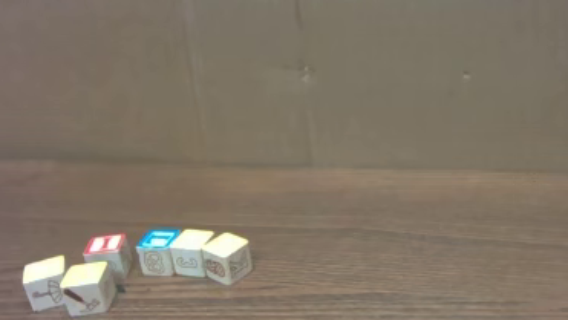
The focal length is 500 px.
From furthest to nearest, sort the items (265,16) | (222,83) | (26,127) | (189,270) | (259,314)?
1. (26,127)
2. (222,83)
3. (265,16)
4. (189,270)
5. (259,314)

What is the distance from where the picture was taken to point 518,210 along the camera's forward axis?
1.605 feet

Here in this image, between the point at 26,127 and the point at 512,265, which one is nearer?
the point at 512,265

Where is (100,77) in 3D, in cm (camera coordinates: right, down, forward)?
(-24.2, -10.9, 70.6)

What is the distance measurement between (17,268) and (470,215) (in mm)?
446

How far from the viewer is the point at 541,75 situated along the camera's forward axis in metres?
0.528

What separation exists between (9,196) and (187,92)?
256 millimetres

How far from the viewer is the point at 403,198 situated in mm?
544

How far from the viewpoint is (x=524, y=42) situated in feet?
1.712

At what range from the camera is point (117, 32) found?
0.673 metres

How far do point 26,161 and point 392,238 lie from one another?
58.0 centimetres

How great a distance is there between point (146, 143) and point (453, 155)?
1.372 feet

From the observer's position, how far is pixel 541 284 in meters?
0.376

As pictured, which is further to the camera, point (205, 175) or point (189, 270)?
point (205, 175)

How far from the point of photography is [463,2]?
20.78 inches

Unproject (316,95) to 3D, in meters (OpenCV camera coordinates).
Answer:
(0.041, -0.079, 0.619)

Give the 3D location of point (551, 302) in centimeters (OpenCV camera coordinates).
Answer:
(20.7, 11.0, 35.6)

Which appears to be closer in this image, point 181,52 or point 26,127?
point 181,52

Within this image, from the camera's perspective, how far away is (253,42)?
618 millimetres

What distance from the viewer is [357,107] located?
608 mm

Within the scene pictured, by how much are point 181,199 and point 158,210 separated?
31 mm

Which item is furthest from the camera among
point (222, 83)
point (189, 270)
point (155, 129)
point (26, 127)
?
point (26, 127)

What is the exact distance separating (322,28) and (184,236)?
0.949 feet
